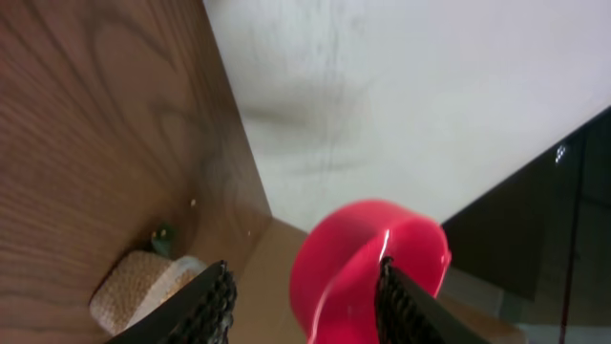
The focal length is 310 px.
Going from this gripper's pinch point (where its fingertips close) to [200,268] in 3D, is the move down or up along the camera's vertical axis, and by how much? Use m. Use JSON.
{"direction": "down", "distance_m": 0.089}

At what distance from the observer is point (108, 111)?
25.8cm

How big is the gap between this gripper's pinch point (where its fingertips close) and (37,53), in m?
0.223

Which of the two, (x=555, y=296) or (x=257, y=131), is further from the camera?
(x=555, y=296)

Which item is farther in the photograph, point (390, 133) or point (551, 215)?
point (551, 215)

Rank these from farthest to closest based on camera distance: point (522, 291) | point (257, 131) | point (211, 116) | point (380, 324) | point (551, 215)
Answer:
point (551, 215)
point (522, 291)
point (257, 131)
point (211, 116)
point (380, 324)

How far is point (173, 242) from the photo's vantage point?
44.9 centimetres

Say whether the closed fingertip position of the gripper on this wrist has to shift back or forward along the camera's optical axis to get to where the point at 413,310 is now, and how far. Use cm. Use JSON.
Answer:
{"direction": "back", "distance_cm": 2.8}

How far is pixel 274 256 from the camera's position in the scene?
0.913 m

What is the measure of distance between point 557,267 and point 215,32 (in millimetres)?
2644

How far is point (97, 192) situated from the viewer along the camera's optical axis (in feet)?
0.930

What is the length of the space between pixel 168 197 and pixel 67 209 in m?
0.137

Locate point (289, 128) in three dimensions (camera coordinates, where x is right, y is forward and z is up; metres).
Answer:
(-0.027, 0.450, 0.063)

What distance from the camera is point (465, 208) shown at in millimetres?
450

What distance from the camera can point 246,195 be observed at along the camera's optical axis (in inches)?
26.42

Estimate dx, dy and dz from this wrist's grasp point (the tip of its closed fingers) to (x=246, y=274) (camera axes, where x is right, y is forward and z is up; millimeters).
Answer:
(-175, 791, -260)

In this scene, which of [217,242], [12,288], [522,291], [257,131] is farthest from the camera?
[522,291]

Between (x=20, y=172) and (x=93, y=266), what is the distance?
0.143 metres

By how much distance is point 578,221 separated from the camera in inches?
88.33

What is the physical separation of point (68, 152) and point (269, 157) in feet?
1.168

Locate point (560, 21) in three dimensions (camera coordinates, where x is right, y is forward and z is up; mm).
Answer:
(156, 189, 93)

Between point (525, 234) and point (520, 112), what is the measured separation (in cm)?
228.9

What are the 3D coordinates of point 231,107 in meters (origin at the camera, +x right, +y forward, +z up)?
(-0.111, 0.451, 0.094)

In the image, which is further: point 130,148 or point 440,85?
point 130,148

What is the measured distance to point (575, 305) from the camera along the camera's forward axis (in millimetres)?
1984

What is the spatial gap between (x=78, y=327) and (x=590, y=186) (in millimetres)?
3163

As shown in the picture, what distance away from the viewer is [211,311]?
0.253 feet
